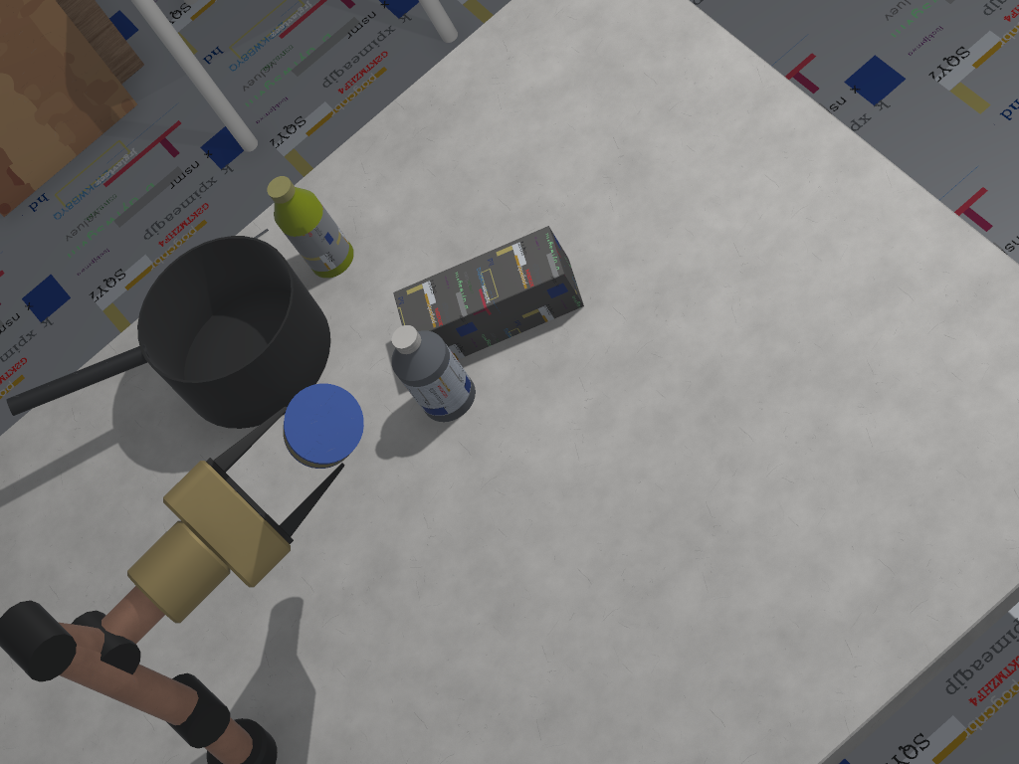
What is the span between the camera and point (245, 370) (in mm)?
2888

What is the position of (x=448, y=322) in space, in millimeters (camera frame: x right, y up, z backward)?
(-69, 67, -2868)

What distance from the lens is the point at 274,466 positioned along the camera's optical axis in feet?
9.66

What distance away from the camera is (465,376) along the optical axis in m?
2.87

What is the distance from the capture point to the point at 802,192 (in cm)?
287.7

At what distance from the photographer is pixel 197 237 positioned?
163.89 inches

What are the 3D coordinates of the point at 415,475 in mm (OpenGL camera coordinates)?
(-107, -105, -2867)

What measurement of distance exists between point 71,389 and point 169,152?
139.5cm

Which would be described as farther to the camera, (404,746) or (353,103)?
(353,103)

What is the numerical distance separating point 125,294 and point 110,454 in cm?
114.9

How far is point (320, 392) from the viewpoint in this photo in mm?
2404

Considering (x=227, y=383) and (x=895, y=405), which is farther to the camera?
(x=227, y=383)

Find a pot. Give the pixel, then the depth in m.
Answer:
(219, 335), 3.066 m

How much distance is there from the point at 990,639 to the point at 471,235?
902 mm

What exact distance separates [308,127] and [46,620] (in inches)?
74.92

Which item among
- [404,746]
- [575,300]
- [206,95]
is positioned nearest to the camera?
[404,746]

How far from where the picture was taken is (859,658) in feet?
8.41

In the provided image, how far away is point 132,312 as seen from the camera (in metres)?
4.13
